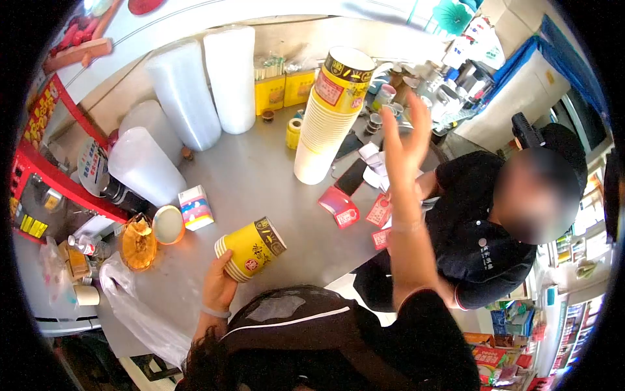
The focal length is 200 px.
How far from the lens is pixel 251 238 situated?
0.39m

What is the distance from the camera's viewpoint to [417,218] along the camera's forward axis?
0.29 m

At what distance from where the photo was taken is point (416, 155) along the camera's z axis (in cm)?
26.5

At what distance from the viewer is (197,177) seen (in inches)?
30.47

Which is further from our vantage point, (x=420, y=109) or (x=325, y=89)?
(x=325, y=89)

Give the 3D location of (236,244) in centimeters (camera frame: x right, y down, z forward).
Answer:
(-16.2, 9.7, 38.4)

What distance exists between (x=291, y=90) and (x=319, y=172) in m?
0.38

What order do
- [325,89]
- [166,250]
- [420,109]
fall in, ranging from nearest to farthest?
[420,109] < [325,89] < [166,250]

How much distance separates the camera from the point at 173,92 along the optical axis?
1.399 ft

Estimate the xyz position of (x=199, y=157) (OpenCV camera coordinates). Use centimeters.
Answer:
(-49.1, -16.9, 73.7)

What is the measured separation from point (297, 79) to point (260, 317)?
2.508ft

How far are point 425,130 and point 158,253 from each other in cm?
85.5

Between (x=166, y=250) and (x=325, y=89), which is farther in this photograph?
(x=166, y=250)

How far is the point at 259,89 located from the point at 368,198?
1.839ft

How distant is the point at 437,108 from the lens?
0.87m

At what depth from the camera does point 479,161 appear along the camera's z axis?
449 millimetres

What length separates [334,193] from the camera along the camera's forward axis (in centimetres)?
69.7

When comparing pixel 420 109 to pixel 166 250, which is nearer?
pixel 420 109

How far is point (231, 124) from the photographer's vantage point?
26.64 inches

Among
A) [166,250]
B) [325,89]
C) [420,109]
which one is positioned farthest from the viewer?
[166,250]

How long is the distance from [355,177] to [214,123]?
0.56 m

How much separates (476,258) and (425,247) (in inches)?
10.40

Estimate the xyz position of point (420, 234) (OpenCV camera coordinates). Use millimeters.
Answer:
(178, 61, 298)
